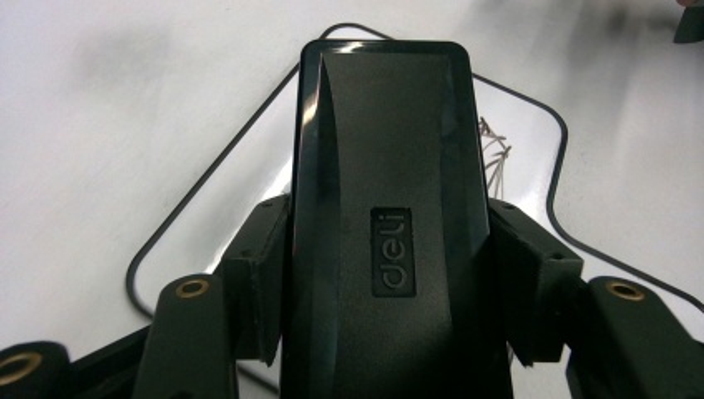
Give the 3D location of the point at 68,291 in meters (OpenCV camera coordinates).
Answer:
(-0.120, 0.039, 0.151)

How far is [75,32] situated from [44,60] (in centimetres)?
2.6

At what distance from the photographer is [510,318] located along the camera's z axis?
7.3 centimetres

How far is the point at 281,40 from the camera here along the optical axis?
23.0 centimetres

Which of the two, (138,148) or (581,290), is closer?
(581,290)

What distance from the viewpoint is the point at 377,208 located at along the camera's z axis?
0.08 m

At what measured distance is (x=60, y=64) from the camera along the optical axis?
8.05 inches

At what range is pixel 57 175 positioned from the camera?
174 millimetres

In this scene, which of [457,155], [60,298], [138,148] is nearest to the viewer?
[457,155]

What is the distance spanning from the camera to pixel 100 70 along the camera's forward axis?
205 millimetres

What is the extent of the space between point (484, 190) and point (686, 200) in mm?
203

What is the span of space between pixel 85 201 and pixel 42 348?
14.3 cm

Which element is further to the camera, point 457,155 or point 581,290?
point 457,155

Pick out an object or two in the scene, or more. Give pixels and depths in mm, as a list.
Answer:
- black eraser (386, 216): 79 mm

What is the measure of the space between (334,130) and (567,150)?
184 millimetres

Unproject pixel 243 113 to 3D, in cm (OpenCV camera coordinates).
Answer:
(-6.1, -4.8, 20.1)

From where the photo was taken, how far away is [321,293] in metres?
0.07

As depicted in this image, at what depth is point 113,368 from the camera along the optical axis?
0.06m
